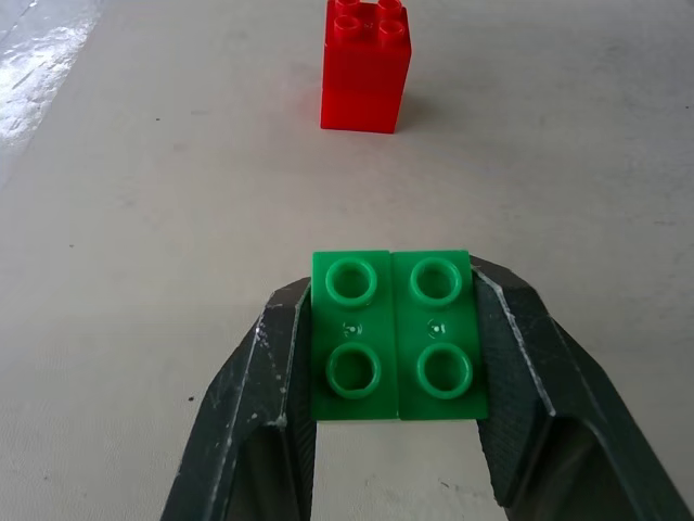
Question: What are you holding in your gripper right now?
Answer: Green studded plastic bricks

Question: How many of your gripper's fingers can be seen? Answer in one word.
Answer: Two

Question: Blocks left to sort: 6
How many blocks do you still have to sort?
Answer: 6 blocks

Question: How far back from the lens is the spot at 401,337?
Answer: 3.3 inches

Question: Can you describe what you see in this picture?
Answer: Two dark gripper fingers hold green studded plastic bricks above a pale surface, with a red studded block standing further away.

Question: I'd like the distance from the camera to the spot at pixel 445,304.
Answer: 3.2 inches

